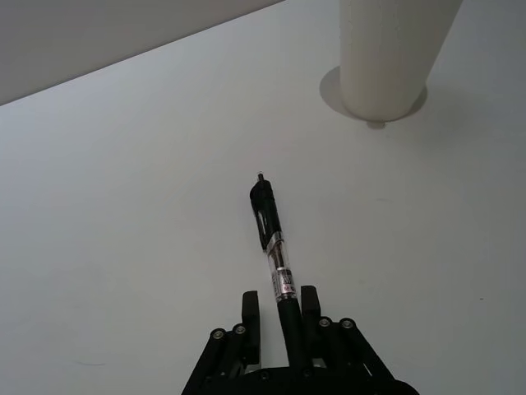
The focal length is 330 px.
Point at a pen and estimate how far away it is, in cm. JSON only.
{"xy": [261, 195], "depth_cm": 21.1}
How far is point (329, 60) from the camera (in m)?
0.316
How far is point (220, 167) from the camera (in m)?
0.243
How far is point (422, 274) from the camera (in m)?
0.187
